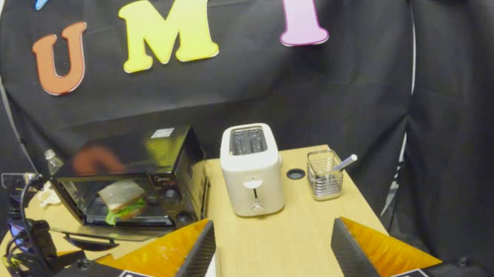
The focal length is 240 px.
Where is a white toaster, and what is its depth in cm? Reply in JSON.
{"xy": [249, 147], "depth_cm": 49.5}
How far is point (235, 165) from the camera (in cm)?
43.1
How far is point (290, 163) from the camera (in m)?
0.649
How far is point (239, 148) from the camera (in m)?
0.492
